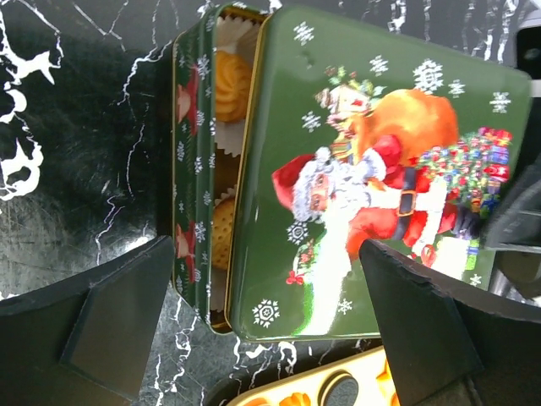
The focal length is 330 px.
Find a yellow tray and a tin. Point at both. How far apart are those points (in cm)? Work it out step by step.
Yellow tray: pixel (308, 388), depth: about 30.0 cm
Tin: pixel (378, 134), depth: about 16.5 cm
Offset in the image plane: about 20.4 cm
Depth offset = 30.0 - 16.5 = 13.5 cm
Total distance = sqrt(offset in the image plane^2 + depth offset^2) = sqrt(20.4^2 + 13.5^2) = 24.5 cm
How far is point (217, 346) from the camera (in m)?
0.24
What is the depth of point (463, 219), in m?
0.20
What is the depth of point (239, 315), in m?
0.16
